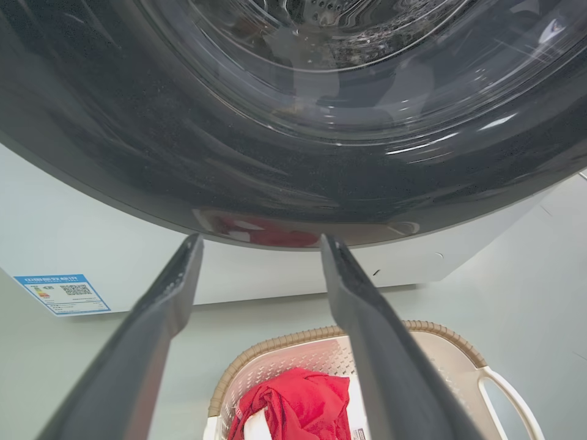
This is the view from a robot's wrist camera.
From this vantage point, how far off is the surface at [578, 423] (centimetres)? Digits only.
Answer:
49.7
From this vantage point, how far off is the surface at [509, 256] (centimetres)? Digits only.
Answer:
71.9
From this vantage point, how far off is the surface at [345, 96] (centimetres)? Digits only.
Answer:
22.9
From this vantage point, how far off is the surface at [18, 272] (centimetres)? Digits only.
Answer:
27.9
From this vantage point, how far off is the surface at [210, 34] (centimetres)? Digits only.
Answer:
17.8
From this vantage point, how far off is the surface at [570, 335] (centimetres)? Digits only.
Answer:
61.8
